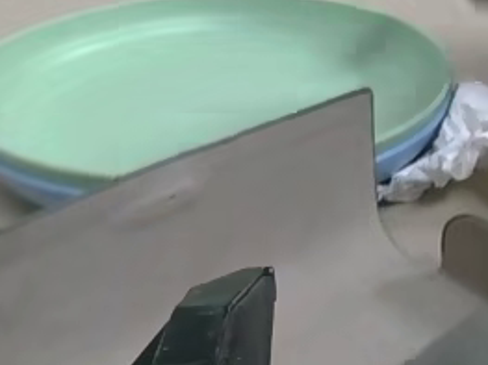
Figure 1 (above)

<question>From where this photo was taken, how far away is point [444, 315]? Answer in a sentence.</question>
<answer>The camera sees point [444, 315] at a depth of 0.206 meters.</answer>
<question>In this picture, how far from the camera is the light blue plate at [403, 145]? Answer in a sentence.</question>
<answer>Seen from the camera, the light blue plate at [403, 145] lies at a depth of 0.247 meters.</answer>
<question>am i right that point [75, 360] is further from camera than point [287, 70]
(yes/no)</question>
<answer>No</answer>
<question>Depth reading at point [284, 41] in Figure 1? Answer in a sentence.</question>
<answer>The estimated depth of point [284, 41] in Figure 1 from the camera is 0.395 meters.</answer>
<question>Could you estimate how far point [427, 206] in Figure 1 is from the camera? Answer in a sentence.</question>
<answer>From where the picture was taken, point [427, 206] in Figure 1 is about 0.254 meters away.</answer>
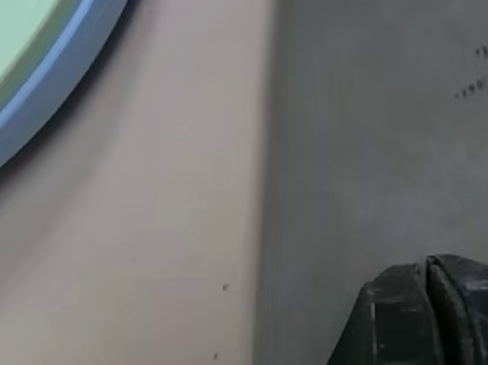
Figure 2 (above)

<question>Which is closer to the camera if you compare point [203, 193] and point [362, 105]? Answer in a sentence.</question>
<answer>Between point [203, 193] and point [362, 105], the one more in the foreground is point [362, 105].</answer>
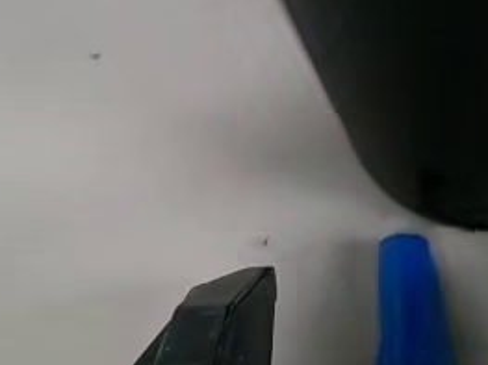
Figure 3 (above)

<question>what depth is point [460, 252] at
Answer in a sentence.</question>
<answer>Along the camera's viewing axis, point [460, 252] is 0.125 meters out.</answer>
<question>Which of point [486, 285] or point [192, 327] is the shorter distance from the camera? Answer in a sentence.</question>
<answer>Depth-wise, of point [486, 285] and point [192, 327], the nearer is point [192, 327].</answer>
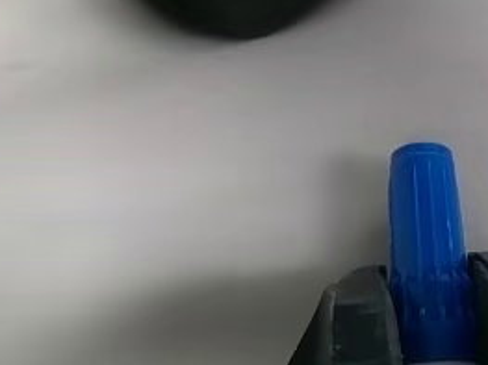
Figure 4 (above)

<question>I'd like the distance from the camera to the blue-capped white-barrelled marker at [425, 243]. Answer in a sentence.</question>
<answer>The depth of the blue-capped white-barrelled marker at [425, 243] is 0.097 meters.</answer>
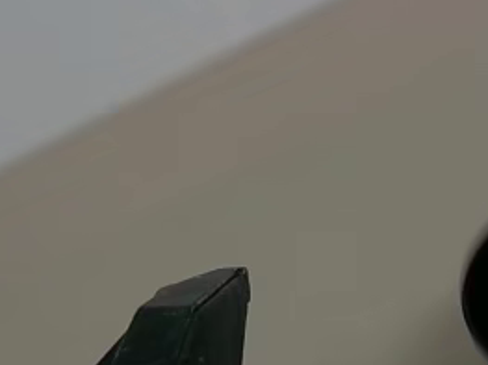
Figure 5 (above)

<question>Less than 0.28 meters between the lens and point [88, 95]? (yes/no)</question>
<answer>No</answer>
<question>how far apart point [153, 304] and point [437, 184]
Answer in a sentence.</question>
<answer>The segment joining point [153, 304] and point [437, 184] has a length of 0.334 meters.</answer>
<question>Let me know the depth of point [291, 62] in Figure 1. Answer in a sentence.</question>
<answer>The picture puts point [291, 62] in Figure 1 at a depth of 0.371 meters.</answer>
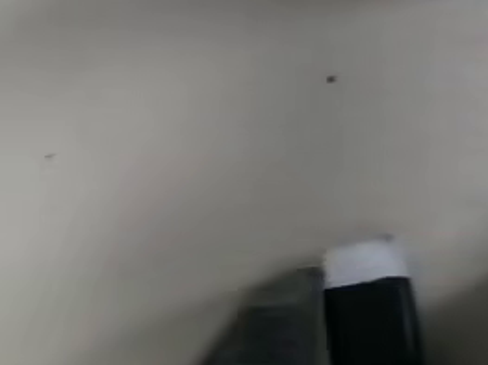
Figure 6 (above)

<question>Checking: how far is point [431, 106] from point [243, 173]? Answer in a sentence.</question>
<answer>The straight-line distance between point [431, 106] and point [243, 173] is 0.032 meters.</answer>
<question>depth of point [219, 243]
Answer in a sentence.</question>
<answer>The distance from the camera to point [219, 243] is 0.117 meters.</answer>
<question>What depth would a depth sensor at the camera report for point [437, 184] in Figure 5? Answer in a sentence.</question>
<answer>Looking through the camera, point [437, 184] in Figure 5 is about 0.397 meters away.</answer>
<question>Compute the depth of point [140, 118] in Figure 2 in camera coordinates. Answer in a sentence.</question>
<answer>The picture puts point [140, 118] in Figure 2 at a depth of 0.162 meters.</answer>
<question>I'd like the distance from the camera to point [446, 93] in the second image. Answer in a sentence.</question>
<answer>The depth of point [446, 93] in the second image is 0.111 meters.</answer>
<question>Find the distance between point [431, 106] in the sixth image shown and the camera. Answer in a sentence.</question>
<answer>Point [431, 106] in the sixth image shown appears at a camera distance of 0.115 meters.</answer>
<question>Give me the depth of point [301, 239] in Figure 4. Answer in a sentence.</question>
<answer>Point [301, 239] in Figure 4 appears at a camera distance of 0.117 meters.</answer>
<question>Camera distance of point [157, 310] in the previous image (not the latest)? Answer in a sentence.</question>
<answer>The depth of point [157, 310] in the previous image (not the latest) is 0.082 meters.</answer>
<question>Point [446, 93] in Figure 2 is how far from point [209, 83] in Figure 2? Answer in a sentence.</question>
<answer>The straight-line distance between point [209, 83] in Figure 2 and point [446, 93] in Figure 2 is 0.058 meters.</answer>
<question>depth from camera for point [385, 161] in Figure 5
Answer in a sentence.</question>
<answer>Point [385, 161] in Figure 5 has a depth from the camera of 0.430 meters.</answer>
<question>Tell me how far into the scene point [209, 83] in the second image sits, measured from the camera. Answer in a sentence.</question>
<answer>Point [209, 83] in the second image sits 0.155 meters from the camera.</answer>
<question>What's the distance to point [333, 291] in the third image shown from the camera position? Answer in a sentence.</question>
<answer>By my estimate, point [333, 291] in the third image shown is 0.128 meters from the camera.</answer>
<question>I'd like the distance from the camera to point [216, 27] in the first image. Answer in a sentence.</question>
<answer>The distance from the camera to point [216, 27] in the first image is 0.414 meters.</answer>
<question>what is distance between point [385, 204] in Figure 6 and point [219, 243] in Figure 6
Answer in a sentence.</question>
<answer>Taking depth into account, point [385, 204] in Figure 6 and point [219, 243] in Figure 6 are 0.027 meters apart.</answer>
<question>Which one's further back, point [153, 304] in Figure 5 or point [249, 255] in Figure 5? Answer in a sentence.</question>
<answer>Seen from the camera, of point [153, 304] in Figure 5 and point [249, 255] in Figure 5 the further one is point [249, 255] in Figure 5.</answer>
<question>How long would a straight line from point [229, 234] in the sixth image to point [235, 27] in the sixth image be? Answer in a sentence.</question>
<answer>The straight-line distance between point [229, 234] in the sixth image and point [235, 27] in the sixth image is 0.037 meters.</answer>
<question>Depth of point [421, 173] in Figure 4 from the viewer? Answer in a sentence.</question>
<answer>Measured from the camera, point [421, 173] in Figure 4 is 0.103 meters away.</answer>
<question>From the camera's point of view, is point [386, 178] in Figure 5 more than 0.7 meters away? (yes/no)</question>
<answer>No</answer>
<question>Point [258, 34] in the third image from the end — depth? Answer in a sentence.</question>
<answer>The camera sees point [258, 34] in the third image from the end at a depth of 0.135 meters.</answer>
